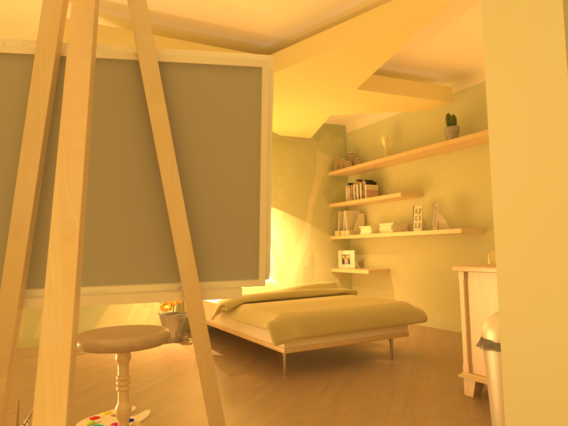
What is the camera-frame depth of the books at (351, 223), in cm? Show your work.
Opposite edges: (351, 210), (351, 233)
True span parallel to the image plane ≈ 27.3 cm
Apparent span = 233 − 210 = 23 px
Focal length ≈ 490 px
Distance from the camera = focal length × true span ÷ apparent span = 490 × 27.3 ÷ 23 = 581.6 cm
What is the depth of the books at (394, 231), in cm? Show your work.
Opposite edges: (380, 231), (408, 231)
True span parallel to the image plane ≈ 30.0 cm
Apparent span = 408 − 380 = 28 px
Distance from the camera = focal length × true span ÷ apparent span = 490 × 30.0 ÷ 28 = 525.0 cm
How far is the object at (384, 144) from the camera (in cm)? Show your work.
Opposite edges: (389, 135), (385, 157)
True span parallel to the image plane ≈ 24.4 cm
Apparent span = √((389 − 385)² + (157 − 135)²) = 22 px
Distance from the camera = focal length × true span ÷ apparent span = 490 × 24.4 ÷ 22 = 543.5 cm
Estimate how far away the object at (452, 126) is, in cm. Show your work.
Opposite edges: (447, 113), (454, 138)
True span parallel to the image plane ≈ 24.2 cm
Apparent span = √((454 − 447)² + (138 − 113)²) = 26 px
Distance from the camera = focal length × true span ÷ apparent span = 490 × 24.2 ÷ 26 = 456.1 cm
